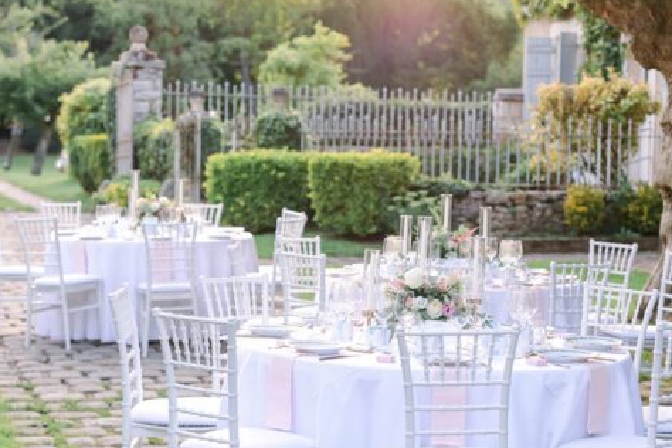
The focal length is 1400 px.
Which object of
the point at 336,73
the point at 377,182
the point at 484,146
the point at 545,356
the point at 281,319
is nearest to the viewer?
the point at 545,356

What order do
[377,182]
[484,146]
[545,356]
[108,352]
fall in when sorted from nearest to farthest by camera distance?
[545,356] < [108,352] < [377,182] < [484,146]

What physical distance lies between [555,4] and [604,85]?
1442 mm

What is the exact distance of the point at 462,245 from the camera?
8315 mm

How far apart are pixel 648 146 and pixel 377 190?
4.46 m

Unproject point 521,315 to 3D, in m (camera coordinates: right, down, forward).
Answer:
(0.83, 0.41, 6.23)

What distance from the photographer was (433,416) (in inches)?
219

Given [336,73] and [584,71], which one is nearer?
[584,71]

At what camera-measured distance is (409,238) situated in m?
7.49

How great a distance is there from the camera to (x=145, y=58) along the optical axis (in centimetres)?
2733

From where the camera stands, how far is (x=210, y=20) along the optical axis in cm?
4649

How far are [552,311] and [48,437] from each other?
3.17 metres

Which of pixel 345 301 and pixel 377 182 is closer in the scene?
pixel 345 301

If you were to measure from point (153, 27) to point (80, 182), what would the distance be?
14.7 m

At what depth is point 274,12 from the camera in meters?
46.2

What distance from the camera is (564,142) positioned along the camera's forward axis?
69.2 feet

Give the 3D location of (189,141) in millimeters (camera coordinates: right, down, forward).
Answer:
(-2456, -1389, 23767)

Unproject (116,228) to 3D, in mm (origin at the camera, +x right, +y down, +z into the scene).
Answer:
(-1922, 46, 12461)

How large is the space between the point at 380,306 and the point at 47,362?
5.27 metres

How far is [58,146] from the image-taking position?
5363 cm

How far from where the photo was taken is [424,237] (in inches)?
276

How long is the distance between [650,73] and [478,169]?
3022 millimetres

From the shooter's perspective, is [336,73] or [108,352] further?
[336,73]
